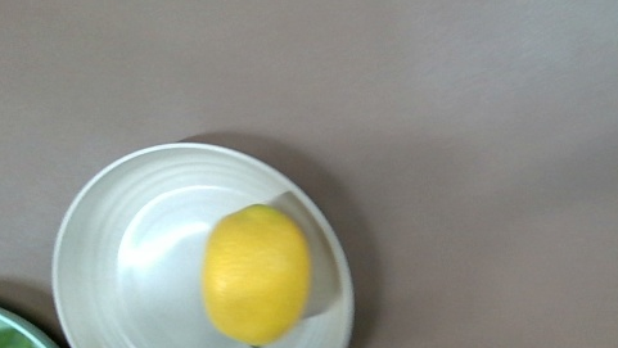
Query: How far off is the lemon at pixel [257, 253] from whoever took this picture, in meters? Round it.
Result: Maybe 0.27 m.
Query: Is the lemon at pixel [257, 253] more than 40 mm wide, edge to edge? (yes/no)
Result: yes
